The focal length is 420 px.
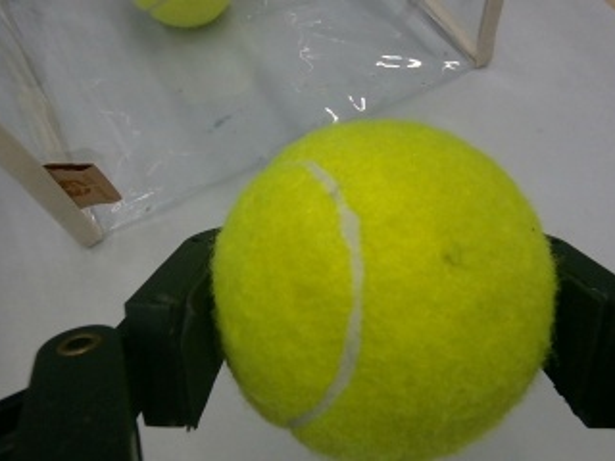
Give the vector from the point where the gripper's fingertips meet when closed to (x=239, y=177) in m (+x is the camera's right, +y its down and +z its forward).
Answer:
(-0.052, -0.037, 0.113)

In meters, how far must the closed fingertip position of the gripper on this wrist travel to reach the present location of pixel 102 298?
0.145

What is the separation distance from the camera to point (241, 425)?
0.571ft

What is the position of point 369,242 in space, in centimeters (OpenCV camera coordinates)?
(0.9, 0.2, 6.1)

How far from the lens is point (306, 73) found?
254 mm

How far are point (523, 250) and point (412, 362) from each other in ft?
0.086

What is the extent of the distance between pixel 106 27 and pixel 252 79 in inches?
4.33

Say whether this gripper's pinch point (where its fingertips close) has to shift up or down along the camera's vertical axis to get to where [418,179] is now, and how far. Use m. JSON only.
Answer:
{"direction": "up", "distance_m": 0.017}

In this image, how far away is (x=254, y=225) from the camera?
2.73 inches

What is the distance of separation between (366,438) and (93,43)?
29.8 centimetres

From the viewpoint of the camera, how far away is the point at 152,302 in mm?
69

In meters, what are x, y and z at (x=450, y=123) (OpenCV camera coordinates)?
(0.081, -0.060, 0.230)

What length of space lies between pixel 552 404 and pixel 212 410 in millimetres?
143

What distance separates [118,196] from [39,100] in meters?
0.117

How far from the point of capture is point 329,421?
0.063 metres

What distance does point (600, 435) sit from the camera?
0.162 m

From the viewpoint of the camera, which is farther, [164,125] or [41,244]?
[164,125]

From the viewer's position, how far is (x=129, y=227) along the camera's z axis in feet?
0.707

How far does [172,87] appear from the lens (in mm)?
254

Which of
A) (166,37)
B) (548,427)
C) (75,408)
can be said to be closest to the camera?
(75,408)

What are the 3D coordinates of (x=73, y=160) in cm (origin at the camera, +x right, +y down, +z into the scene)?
(-12.7, -3.8, 23.6)

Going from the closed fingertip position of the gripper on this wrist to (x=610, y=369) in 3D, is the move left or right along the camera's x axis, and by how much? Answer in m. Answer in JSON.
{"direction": "right", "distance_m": 0.035}

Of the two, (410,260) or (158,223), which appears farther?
(158,223)

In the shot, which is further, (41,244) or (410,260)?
(41,244)

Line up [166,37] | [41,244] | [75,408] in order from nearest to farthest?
1. [75,408]
2. [41,244]
3. [166,37]

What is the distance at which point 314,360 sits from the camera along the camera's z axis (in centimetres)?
6.2
